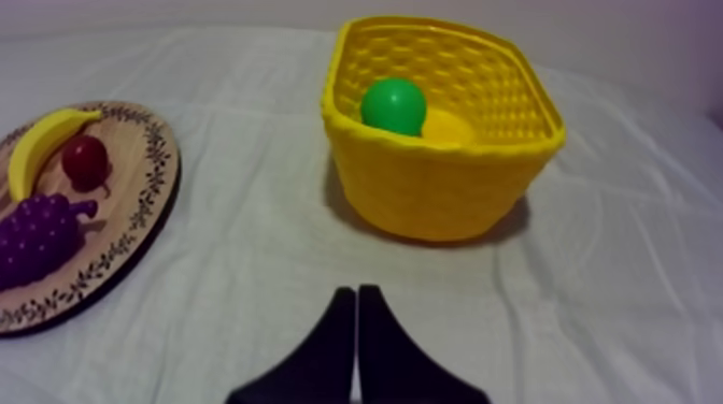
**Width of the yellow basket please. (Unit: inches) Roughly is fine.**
6 inches

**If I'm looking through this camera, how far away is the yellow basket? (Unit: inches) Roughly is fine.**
11 inches

